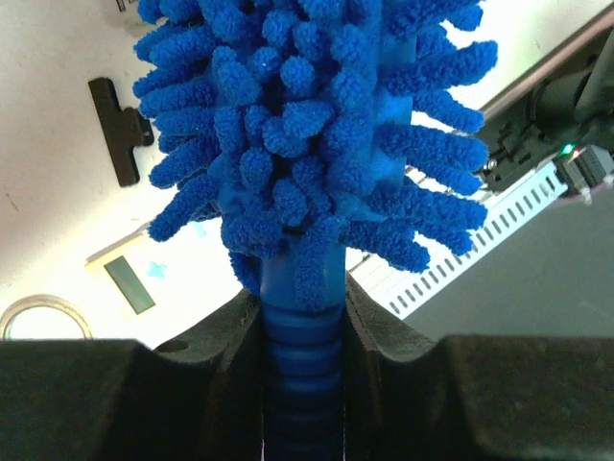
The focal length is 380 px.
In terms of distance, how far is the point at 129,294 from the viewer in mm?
376

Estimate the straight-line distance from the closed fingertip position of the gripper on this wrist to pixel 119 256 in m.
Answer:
0.28

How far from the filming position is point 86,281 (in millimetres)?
380

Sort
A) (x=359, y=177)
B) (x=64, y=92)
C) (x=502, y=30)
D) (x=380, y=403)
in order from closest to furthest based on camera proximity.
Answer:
(x=380, y=403), (x=359, y=177), (x=64, y=92), (x=502, y=30)

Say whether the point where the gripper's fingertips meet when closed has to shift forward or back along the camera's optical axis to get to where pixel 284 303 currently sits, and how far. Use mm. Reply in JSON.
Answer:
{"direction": "back", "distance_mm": 49}

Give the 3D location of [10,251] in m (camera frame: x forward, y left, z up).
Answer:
(0.367, 0.293, -0.021)

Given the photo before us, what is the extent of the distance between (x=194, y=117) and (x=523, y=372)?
9.2 cm

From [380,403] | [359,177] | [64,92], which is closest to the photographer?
[380,403]

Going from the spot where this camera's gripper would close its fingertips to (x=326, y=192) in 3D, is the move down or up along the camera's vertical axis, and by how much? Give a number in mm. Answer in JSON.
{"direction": "up", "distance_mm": 27}

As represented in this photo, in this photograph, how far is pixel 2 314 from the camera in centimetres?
37.7

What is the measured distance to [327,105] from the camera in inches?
3.34

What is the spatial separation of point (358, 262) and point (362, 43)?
1.113 ft

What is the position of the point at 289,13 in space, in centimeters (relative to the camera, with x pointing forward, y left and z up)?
(8.4, 0.4, 4.8)

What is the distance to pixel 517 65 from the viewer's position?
1.270 ft

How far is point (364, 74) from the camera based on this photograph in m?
0.08

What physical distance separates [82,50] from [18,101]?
2.97 inches

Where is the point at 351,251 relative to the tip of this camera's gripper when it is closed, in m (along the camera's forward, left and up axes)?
(0.254, -0.049, -0.005)

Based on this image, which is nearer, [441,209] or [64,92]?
[441,209]

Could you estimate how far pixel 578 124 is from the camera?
1.072ft

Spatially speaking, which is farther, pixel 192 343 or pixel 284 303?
pixel 284 303

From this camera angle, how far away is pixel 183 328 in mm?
396

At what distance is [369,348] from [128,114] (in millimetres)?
346

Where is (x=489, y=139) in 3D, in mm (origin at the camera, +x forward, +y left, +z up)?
(390, -190, 94)

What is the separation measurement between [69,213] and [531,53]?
0.49 metres

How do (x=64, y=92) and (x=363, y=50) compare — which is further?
(x=64, y=92)

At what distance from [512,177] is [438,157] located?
0.37 metres

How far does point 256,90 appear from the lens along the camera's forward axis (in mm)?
87
